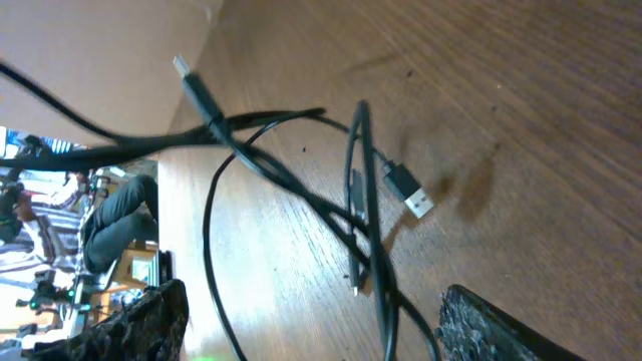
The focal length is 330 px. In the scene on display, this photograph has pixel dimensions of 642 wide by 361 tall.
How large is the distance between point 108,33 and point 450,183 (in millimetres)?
725

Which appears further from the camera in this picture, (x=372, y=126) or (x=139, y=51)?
(x=139, y=51)

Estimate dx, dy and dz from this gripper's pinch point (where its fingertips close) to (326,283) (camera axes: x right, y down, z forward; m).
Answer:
(0.007, 0.044, 0.152)

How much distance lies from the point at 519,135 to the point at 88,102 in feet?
2.713

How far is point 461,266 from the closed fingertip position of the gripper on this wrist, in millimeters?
107

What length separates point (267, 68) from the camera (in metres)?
0.418

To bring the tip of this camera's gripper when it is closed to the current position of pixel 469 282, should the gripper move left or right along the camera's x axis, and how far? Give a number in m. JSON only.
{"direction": "right", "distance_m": 0.077}

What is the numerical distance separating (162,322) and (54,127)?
0.855 metres

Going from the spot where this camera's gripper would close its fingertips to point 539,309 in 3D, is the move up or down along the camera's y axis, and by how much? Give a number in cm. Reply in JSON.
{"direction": "down", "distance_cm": 2.1}

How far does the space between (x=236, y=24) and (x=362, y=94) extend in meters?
0.403

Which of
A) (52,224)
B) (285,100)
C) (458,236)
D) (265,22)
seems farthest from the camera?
(52,224)

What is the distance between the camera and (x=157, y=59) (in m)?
0.697

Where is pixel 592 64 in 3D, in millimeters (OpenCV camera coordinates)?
(122, -51, 144)

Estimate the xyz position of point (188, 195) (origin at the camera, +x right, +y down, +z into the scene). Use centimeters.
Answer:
(-22.6, 2.7, 56.6)

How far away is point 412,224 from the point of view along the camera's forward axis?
0.652 ft

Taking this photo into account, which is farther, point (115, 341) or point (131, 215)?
point (131, 215)

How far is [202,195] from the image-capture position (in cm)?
51.0

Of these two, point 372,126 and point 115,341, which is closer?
point 115,341

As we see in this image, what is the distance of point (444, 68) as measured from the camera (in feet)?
0.671

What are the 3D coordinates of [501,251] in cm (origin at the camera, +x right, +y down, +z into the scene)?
(8.8, 3.5, 15.6)

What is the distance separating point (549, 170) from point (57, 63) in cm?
82.5

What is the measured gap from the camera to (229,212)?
41.8 cm

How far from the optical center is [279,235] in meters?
0.314

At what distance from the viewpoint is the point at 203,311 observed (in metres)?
0.417

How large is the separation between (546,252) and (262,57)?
0.396 m

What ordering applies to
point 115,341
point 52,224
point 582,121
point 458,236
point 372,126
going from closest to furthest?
point 115,341, point 582,121, point 458,236, point 372,126, point 52,224

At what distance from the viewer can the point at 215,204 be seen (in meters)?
0.461
